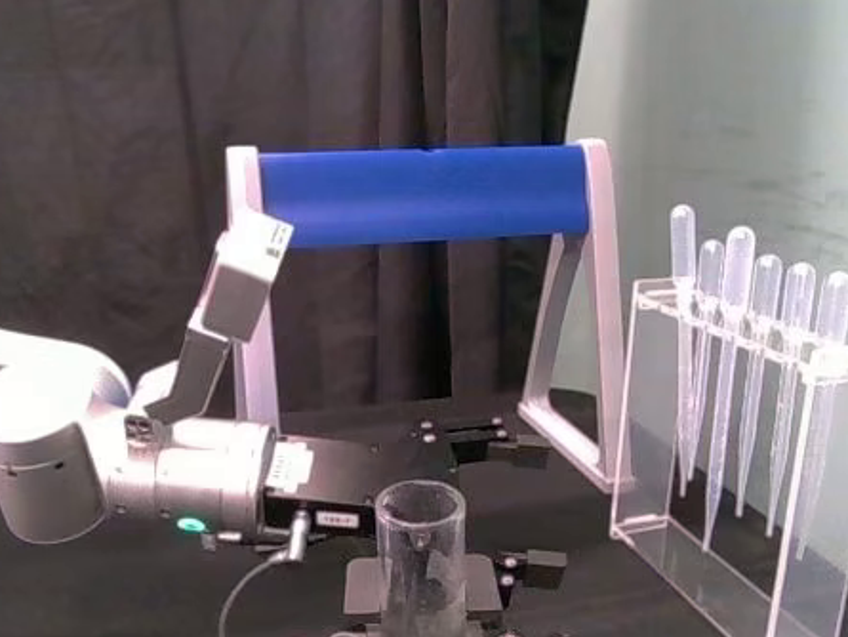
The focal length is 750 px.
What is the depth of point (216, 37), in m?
1.118
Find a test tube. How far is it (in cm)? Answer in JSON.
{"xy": [420, 513], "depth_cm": 15.3}
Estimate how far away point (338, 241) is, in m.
0.544
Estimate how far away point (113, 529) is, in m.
0.563
